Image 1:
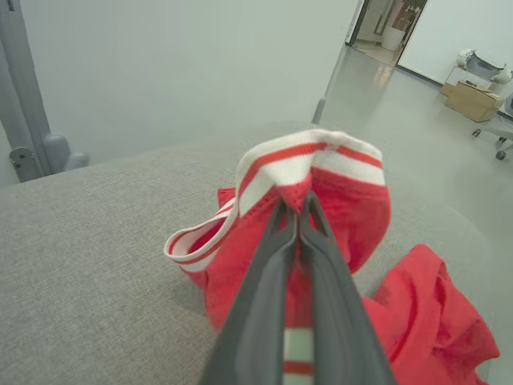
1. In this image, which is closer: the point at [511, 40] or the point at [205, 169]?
The point at [205, 169]
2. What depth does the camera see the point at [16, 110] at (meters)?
0.502 m
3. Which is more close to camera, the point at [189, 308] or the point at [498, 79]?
The point at [189, 308]
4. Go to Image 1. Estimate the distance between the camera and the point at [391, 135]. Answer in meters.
1.611 m
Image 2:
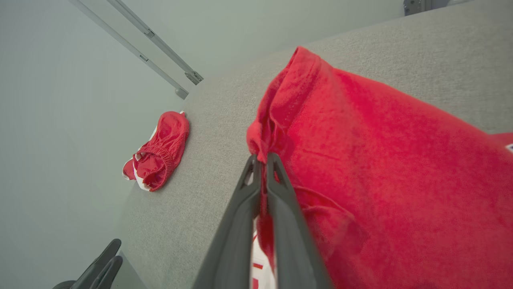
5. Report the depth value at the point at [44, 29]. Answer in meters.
0.654 m
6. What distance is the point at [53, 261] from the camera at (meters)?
0.676 m
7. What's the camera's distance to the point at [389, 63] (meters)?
0.257 m
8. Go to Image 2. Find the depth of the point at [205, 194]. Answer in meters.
0.310 m
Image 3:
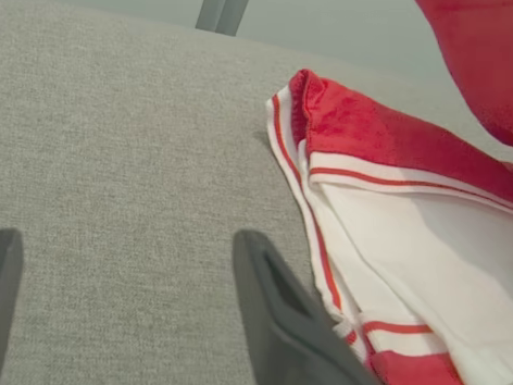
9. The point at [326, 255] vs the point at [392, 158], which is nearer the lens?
The point at [326, 255]
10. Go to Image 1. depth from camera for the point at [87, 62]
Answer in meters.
0.532 m
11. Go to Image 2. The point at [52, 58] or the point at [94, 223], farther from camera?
The point at [94, 223]
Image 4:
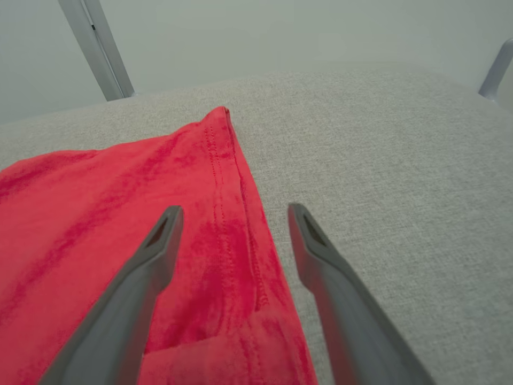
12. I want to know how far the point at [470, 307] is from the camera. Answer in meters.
0.129 m
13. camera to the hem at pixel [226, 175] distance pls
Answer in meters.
0.179 m
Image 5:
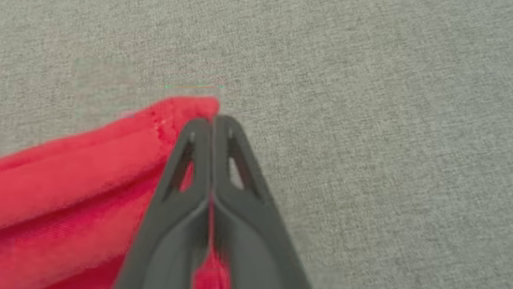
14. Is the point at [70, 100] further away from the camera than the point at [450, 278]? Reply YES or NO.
YES
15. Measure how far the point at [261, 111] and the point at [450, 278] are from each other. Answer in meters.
0.095 m
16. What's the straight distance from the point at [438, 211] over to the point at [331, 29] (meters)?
0.097 m
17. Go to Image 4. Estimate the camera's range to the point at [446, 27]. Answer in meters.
0.656 m
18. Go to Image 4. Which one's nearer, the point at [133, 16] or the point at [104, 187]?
The point at [104, 187]
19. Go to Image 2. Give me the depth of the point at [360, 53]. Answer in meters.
0.296 m
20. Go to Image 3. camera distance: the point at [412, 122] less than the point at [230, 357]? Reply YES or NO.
NO
